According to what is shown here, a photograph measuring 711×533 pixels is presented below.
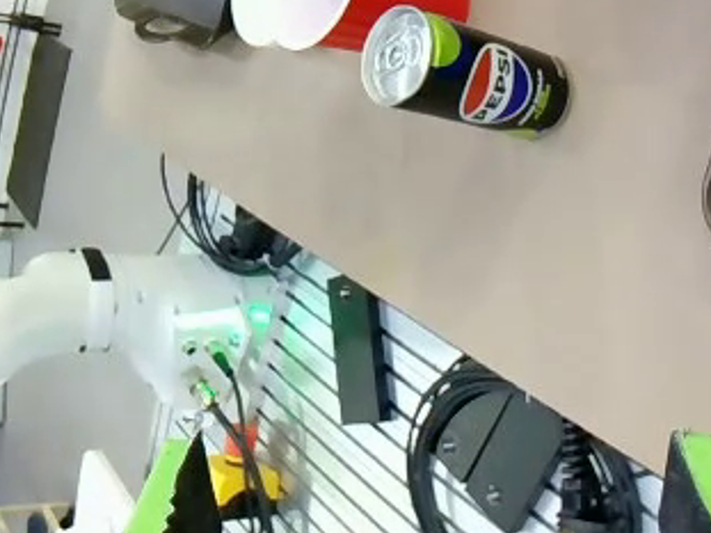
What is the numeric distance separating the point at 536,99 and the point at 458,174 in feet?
0.323

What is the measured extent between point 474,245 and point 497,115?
107mm

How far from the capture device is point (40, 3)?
3.724m

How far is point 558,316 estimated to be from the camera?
0.462 meters

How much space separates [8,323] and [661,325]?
0.669m

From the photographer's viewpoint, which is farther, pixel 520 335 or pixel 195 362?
pixel 195 362

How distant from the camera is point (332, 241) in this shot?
626 millimetres

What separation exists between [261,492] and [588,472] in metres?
0.434

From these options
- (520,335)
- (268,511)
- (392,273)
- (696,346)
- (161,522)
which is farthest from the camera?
(268,511)

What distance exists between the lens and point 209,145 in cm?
78.3

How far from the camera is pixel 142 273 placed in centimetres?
93.3

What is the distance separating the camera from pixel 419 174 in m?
0.553

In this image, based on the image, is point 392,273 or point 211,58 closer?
point 392,273

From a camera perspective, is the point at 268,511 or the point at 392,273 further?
the point at 268,511

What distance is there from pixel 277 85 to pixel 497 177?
264mm

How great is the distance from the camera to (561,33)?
18.13 inches

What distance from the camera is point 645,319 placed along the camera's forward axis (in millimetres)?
417

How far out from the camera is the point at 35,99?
12.774 ft

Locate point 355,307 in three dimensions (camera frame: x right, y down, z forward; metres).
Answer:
(0.000, 0.041, 0.817)

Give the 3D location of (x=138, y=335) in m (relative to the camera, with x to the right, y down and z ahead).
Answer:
(-0.249, 0.080, 0.930)

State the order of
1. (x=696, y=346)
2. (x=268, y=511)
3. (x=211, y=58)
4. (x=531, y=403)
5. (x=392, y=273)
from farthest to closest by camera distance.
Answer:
1. (x=268, y=511)
2. (x=211, y=58)
3. (x=531, y=403)
4. (x=392, y=273)
5. (x=696, y=346)

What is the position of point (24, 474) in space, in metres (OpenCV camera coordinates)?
(-1.732, 1.089, 4.014)

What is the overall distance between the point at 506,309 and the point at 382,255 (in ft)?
0.390
